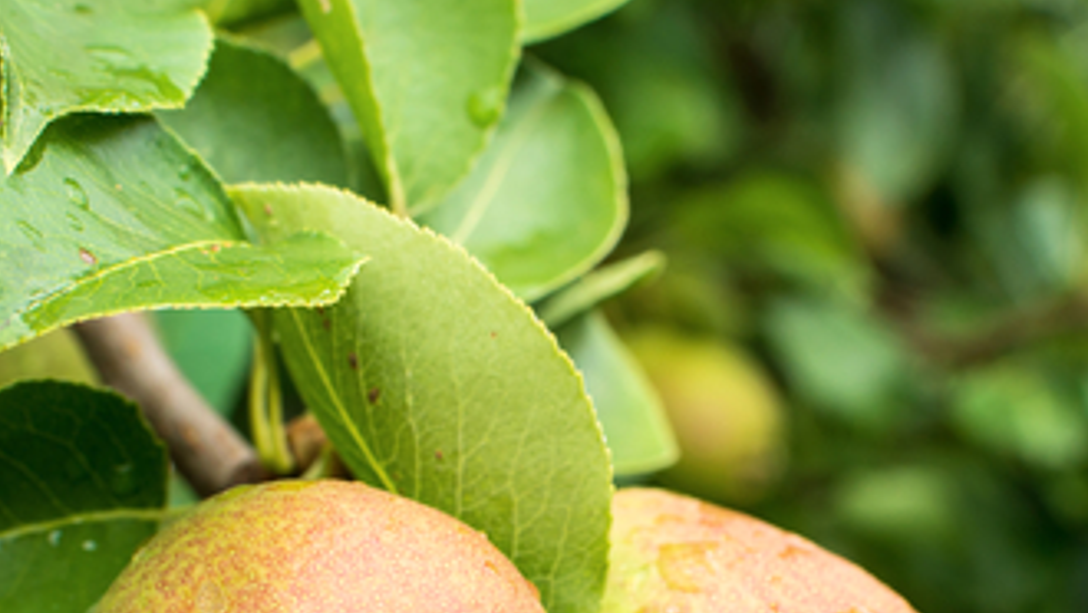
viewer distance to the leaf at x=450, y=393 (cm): 25.5
